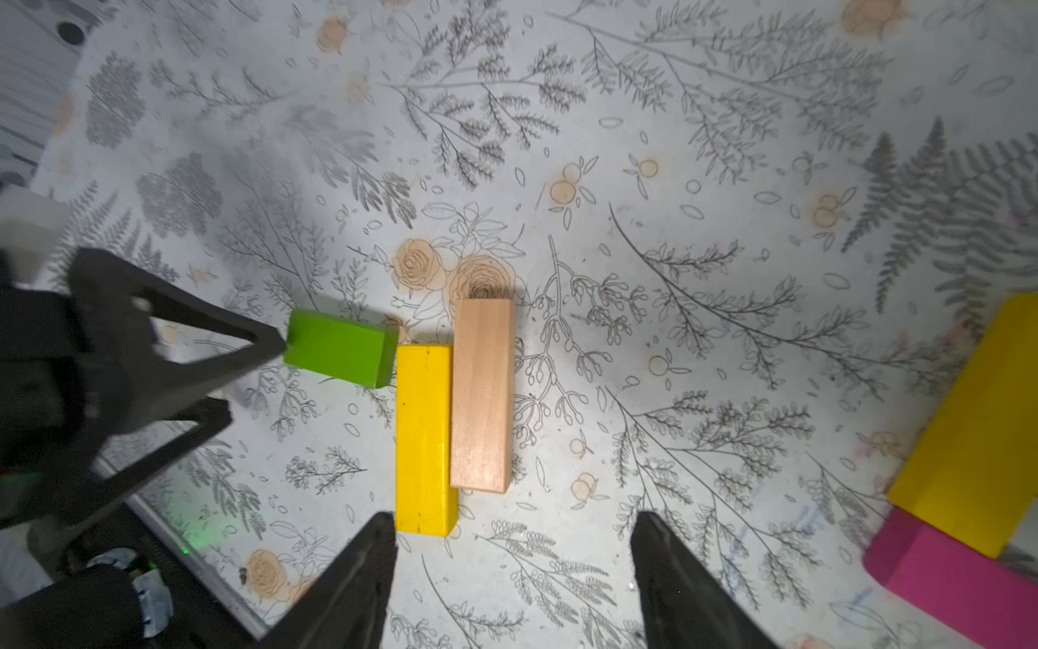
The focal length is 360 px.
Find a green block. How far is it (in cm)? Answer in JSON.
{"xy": [347, 350], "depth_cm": 19.8}
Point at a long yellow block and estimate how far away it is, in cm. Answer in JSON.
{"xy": [427, 496], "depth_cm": 18.7}
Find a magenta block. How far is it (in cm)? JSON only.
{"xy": [924, 566], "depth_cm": 14.0}
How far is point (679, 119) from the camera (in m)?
0.174
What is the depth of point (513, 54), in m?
0.192
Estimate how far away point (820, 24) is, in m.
0.161
